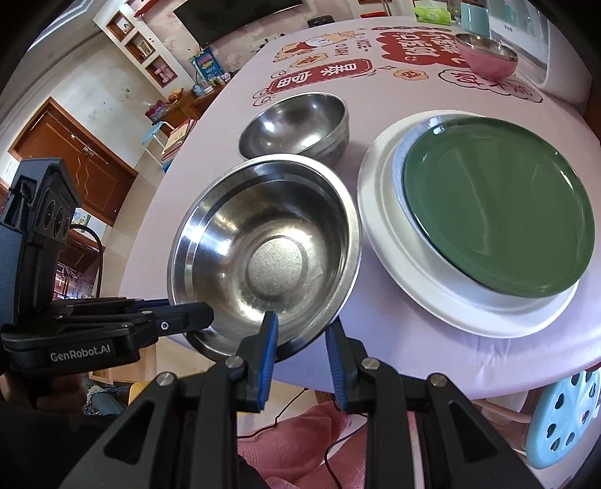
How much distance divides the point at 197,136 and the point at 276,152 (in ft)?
0.987

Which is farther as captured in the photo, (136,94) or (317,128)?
(136,94)

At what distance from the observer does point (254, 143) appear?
21.3 centimetres

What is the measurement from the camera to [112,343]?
71 millimetres

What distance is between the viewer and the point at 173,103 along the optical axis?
178.0 cm

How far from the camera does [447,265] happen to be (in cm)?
11.7

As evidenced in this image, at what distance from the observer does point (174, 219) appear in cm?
29.8

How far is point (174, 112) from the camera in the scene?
1759mm

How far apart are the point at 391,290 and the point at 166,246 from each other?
28.7 centimetres

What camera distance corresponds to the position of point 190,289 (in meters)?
0.174

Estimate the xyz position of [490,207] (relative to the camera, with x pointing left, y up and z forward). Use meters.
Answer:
(-0.135, 0.037, 0.120)

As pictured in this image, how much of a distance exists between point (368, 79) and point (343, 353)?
0.390m

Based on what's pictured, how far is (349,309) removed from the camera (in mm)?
163

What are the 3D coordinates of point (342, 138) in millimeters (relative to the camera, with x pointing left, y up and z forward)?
(-36, 105, 179)

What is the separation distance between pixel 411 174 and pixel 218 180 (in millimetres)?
155

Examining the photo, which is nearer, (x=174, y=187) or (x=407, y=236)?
(x=407, y=236)

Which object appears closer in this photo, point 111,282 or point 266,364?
point 266,364

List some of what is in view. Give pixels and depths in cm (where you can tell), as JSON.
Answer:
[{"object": "green plate", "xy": [496, 214], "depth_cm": 11.6}, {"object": "blue stool", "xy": [564, 418]}, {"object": "white plate", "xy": [443, 297], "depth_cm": 12.4}, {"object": "pink bowl", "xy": [486, 55]}, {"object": "large steel bowl", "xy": [267, 252], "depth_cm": 19.3}, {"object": "smaller steel bowl", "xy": [297, 126], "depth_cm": 22.0}]
